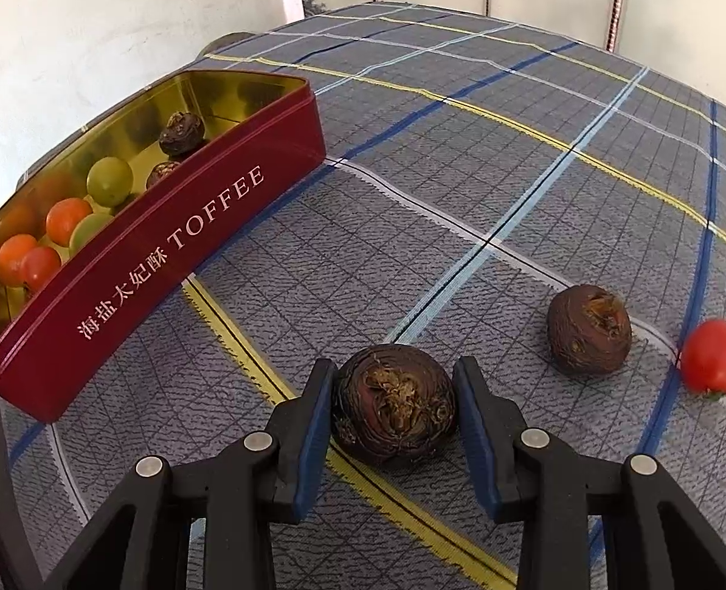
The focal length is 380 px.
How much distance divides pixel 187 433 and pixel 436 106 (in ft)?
0.842

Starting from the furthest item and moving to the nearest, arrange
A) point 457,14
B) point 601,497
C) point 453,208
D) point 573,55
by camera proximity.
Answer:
point 457,14 > point 573,55 > point 453,208 > point 601,497

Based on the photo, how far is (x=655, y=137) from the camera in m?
0.208

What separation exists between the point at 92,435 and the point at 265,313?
101 mm

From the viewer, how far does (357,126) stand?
24.0 centimetres

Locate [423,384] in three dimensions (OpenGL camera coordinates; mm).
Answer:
(17, -25, -103)

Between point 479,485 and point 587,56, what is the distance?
47.8 cm

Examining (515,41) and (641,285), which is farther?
(515,41)

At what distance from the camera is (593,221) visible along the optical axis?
0.162 meters

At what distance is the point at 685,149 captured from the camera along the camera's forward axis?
197 mm

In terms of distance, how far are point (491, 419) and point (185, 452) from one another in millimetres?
107

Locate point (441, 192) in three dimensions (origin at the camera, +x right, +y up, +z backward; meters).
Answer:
(0.040, 0.053, -0.187)

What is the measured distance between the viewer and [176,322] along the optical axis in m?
0.156

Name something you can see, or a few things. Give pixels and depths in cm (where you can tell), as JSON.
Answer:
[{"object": "brown fruit", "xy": [394, 412], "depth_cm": 9.9}, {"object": "tomato", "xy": [714, 357]}]

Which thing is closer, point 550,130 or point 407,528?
point 407,528

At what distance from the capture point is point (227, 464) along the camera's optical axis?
0.238 ft

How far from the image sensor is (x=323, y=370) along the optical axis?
11.2 centimetres

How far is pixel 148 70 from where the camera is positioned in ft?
3.920
